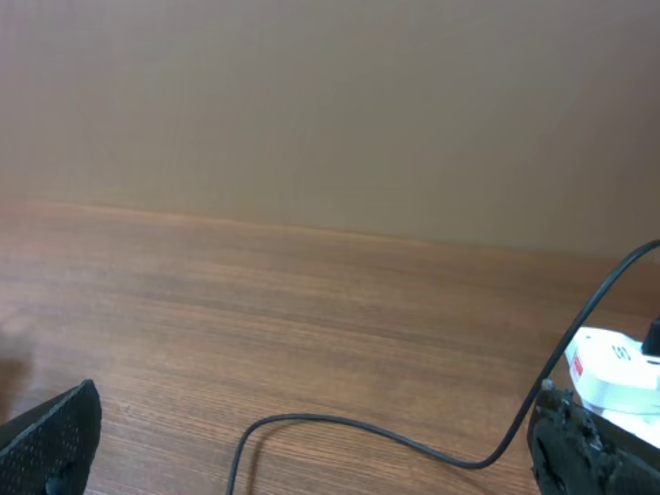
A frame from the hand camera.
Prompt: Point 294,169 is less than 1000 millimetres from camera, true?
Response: yes

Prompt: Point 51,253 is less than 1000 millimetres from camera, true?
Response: yes

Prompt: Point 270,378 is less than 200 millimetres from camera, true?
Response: no

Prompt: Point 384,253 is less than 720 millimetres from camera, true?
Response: yes

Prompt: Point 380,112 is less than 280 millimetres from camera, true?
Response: no

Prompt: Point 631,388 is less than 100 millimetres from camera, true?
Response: no

